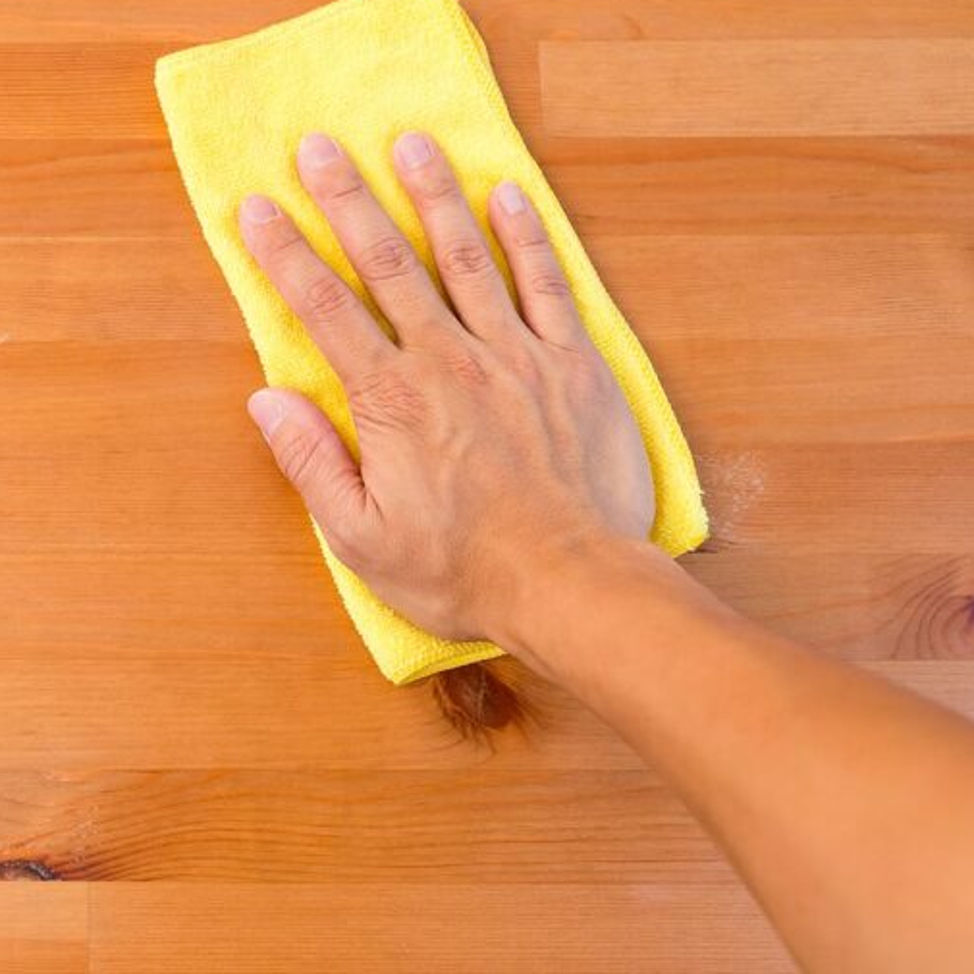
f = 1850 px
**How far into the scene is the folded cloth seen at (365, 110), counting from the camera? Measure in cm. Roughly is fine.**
70 centimeters from the camera.

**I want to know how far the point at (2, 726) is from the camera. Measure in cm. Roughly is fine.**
It's roughly 67 centimeters from the lens.

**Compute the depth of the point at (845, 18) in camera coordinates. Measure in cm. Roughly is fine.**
The point at (845, 18) sits about 71 centimeters away.

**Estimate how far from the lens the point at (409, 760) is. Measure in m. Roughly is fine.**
Roughly 0.68 meters.

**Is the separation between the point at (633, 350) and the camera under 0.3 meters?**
No.

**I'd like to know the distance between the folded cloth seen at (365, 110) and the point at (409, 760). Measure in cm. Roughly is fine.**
roughly 24 centimeters

